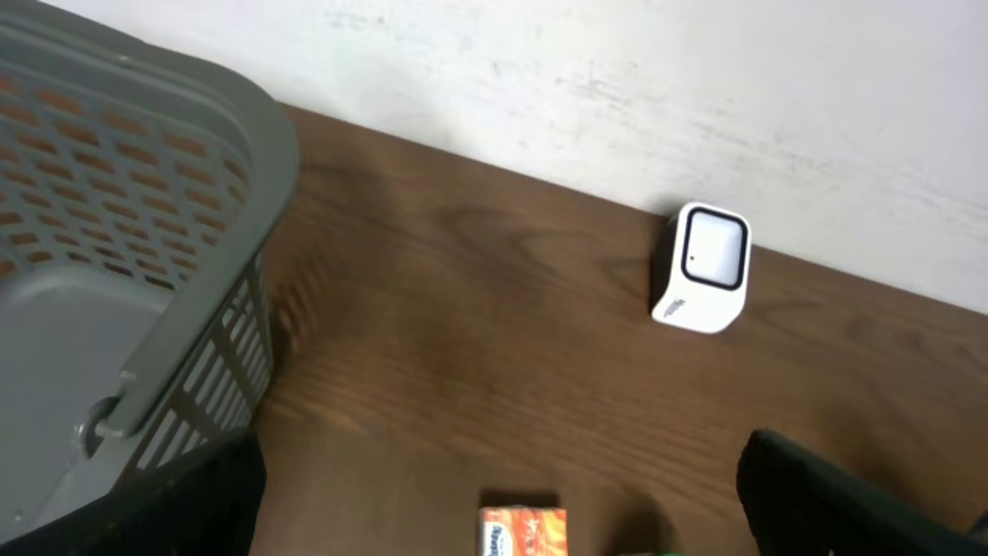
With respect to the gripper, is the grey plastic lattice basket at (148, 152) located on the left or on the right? left
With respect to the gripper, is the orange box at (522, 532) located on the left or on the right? right
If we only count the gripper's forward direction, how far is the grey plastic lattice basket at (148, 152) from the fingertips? approx. 234 mm
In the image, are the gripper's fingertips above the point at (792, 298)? no
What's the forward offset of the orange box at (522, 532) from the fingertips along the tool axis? approx. 202 mm
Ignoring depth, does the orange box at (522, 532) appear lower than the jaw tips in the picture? yes
